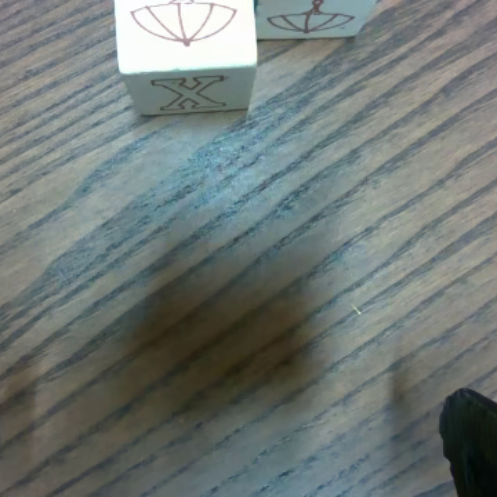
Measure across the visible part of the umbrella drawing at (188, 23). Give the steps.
True span ≈ 1.9 cm
Endpoints: (137, 23), (229, 23)
Span in the image = 229 - 137 = 92 px
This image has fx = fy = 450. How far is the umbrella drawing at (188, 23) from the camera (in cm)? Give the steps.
Distance = focal length × true span / span in the image = 450 × 1.9 / 92 = 9.3 cm
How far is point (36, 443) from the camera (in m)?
0.119
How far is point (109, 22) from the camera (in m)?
0.124
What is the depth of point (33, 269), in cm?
12.1
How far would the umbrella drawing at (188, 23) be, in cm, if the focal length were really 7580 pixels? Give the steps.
Distance = focal length × true span / span in the image = 7580 × 1.9 / 92 = 156.5 cm
